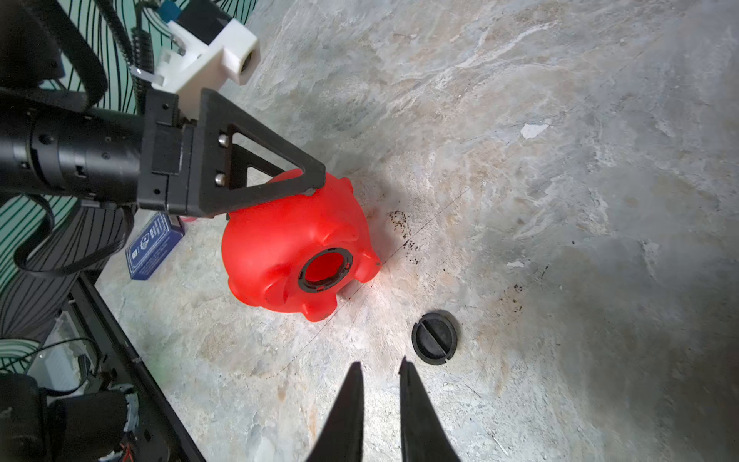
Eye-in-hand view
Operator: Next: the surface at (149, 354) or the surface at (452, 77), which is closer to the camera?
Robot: The surface at (452, 77)
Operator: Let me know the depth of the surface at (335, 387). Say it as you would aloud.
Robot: Twenty-three centimetres
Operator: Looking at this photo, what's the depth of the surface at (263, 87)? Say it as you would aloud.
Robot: Forty-two centimetres
